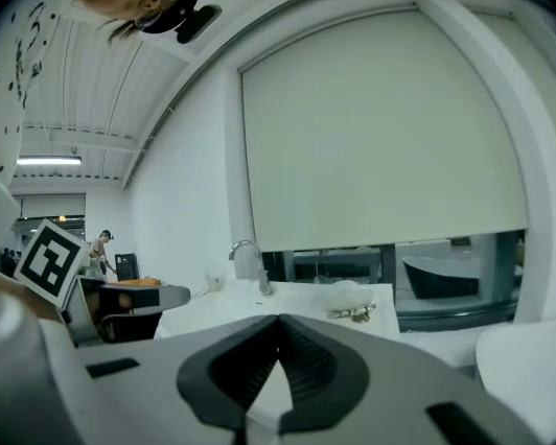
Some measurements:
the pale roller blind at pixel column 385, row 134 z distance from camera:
59.7 centimetres
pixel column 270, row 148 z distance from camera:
93.8 centimetres
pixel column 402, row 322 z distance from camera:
64.0 centimetres
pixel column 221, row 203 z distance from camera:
92.0 centimetres
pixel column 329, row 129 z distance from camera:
73.8 centimetres
